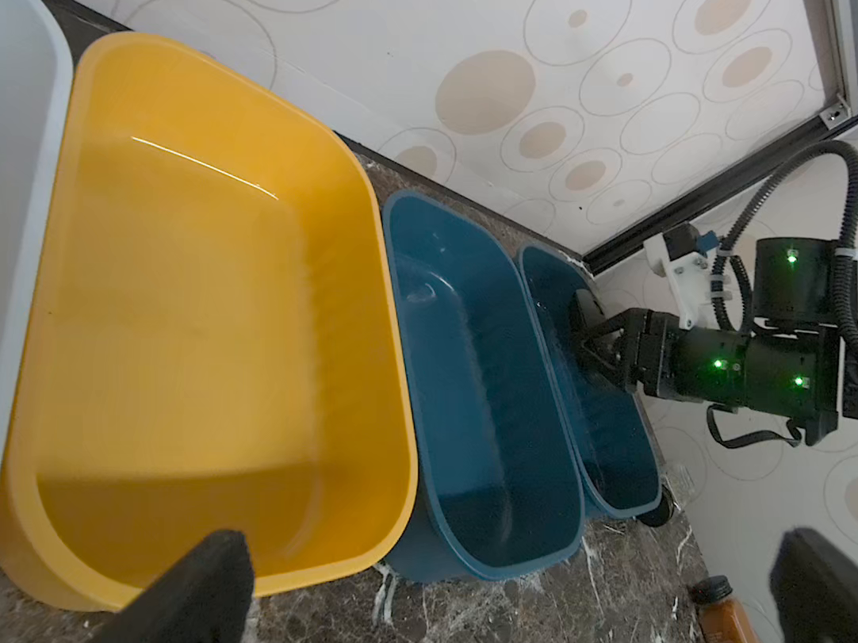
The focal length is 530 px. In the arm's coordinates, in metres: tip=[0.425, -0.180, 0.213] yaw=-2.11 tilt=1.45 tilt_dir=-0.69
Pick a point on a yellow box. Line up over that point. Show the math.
Yellow box: at (215, 387)
Going straight down, the gripper lands: below the image
Gap right in the image ~ -0.003 m
Gap up in the image ~ 0.130 m
Image right, in the arm's axes = (cos(yaw), sin(yaw)) = (cos(-2.11), sin(-2.11)) = (-0.513, -0.858)
Image up, in the arm's axes = (-sin(yaw), cos(yaw)) = (0.858, -0.513)
Move = gap right * image right + gap up * image up = -0.003 * (-0.513, -0.858) + 0.130 * (0.858, -0.513) = (0.113, -0.064) m
Goal = tip + move = (0.425, -0.180) + (0.113, -0.064) = (0.538, -0.244) m
Distance to move = sqrt(0.113**2 + (-0.064)**2) = 0.130 m
Lined up already (within 0.02 m)? 0.130 >= 0.02, so no
